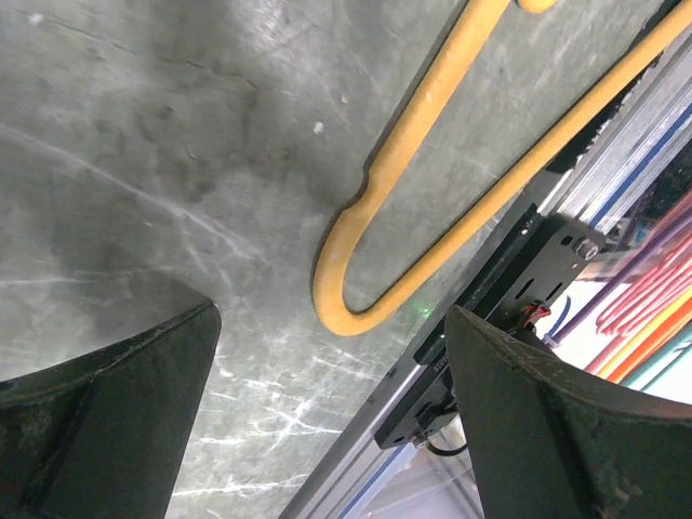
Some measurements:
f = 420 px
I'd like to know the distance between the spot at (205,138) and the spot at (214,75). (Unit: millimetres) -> Straight line: 17 millimetres.
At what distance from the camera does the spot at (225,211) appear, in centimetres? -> That's 12.8 centimetres.
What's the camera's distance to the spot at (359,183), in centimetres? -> Close to 14.7 centimetres.
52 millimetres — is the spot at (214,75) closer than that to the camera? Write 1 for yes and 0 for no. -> 0
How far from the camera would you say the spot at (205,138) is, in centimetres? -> Maybe 11.1 centimetres.
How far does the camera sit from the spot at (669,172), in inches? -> It's roughly 10.2 inches from the lens.
